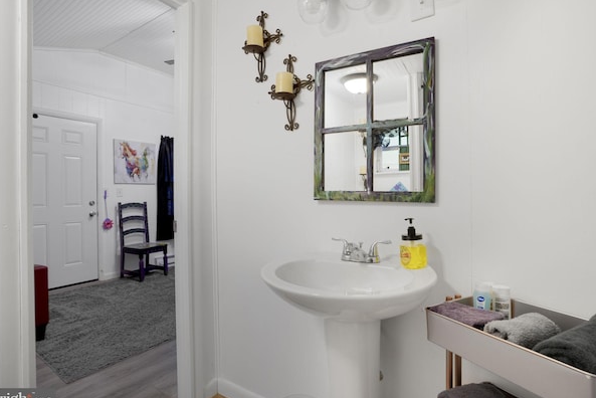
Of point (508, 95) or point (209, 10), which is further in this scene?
point (209, 10)

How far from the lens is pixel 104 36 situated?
3.51 meters

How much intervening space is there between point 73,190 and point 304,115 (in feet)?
11.8

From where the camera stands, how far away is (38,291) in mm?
2452

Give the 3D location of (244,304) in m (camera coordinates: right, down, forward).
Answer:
(-0.29, 0.57, 1.77)

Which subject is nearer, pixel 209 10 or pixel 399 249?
pixel 399 249

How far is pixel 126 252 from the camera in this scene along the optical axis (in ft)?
13.8

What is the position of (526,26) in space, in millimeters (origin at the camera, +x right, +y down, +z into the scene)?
(736, -556, 1019)

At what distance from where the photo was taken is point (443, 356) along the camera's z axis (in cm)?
117

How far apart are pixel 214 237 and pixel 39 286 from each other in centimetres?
159

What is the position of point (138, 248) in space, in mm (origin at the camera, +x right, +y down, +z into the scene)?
(-1960, 611, 4051)

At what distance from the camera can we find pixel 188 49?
1745 mm

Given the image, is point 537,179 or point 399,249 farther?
point 399,249

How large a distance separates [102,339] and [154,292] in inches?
43.4

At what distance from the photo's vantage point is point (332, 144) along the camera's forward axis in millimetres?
1454

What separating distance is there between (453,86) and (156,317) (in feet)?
9.79

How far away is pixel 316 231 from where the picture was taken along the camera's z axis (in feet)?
4.96

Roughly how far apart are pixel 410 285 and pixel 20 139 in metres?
1.40

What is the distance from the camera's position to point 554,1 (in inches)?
38.2

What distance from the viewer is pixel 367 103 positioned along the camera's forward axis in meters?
1.35

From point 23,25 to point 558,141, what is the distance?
1.82 meters

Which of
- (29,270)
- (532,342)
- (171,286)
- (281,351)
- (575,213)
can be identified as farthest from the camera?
(171,286)

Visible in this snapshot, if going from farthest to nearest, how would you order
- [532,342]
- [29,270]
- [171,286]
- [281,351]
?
[171,286], [281,351], [29,270], [532,342]
